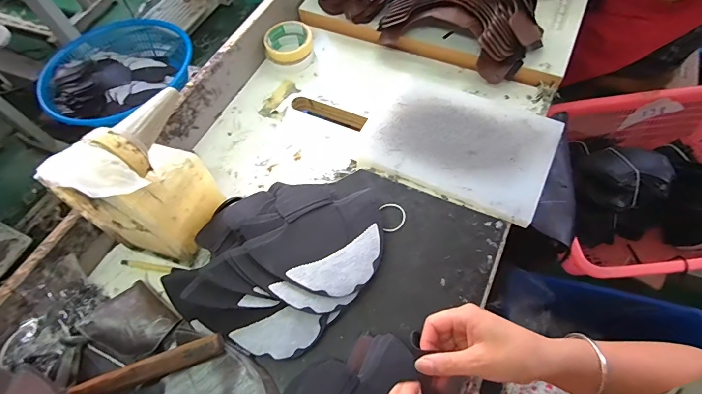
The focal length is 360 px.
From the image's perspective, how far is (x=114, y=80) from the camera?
1290mm

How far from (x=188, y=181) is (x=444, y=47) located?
0.509m

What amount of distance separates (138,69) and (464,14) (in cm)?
120.5

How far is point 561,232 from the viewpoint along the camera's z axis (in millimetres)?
535

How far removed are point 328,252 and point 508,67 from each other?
443mm

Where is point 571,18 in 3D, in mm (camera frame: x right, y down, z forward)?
(414, -334, 672)

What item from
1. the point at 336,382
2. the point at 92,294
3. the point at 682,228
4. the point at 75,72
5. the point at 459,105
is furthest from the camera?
the point at 75,72

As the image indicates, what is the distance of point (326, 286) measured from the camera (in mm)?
463

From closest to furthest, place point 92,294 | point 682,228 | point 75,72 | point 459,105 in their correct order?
point 92,294 → point 459,105 → point 682,228 → point 75,72

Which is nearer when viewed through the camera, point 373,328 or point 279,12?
point 373,328

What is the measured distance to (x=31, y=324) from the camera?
481 mm

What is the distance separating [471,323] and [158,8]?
1929 millimetres

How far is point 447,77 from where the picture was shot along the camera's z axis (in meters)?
0.662

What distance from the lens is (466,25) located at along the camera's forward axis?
0.628 meters

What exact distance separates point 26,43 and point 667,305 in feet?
8.923

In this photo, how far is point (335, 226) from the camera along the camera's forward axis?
510 mm

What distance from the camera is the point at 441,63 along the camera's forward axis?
2.249 feet

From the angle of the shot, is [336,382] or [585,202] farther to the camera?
[585,202]

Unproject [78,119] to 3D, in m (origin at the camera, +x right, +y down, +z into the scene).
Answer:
(-0.820, -0.233, 1.140)

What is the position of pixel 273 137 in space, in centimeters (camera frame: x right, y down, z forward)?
(-13.4, -10.2, 63.9)

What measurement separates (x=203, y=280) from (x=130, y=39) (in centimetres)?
136.4

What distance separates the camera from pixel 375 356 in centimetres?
40.8
